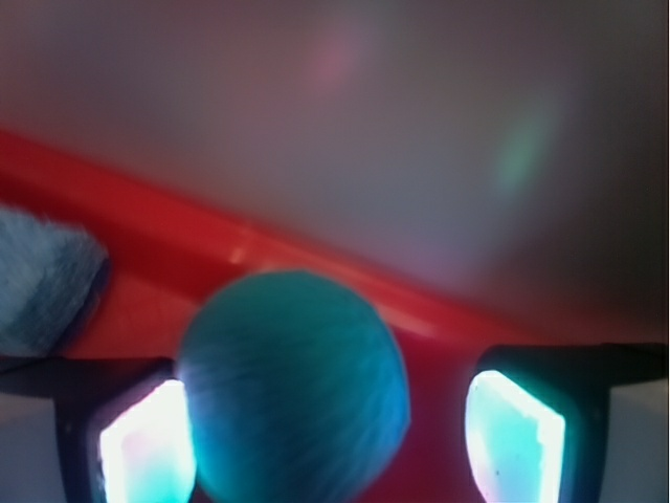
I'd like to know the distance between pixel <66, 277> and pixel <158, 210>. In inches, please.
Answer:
about 1 in
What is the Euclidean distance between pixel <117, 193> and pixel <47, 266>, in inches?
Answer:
about 1 in
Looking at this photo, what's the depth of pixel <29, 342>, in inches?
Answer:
about 3 in
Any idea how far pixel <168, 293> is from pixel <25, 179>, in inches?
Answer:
about 2 in
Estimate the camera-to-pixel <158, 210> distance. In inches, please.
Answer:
about 3 in
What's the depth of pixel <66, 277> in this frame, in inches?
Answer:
about 3 in
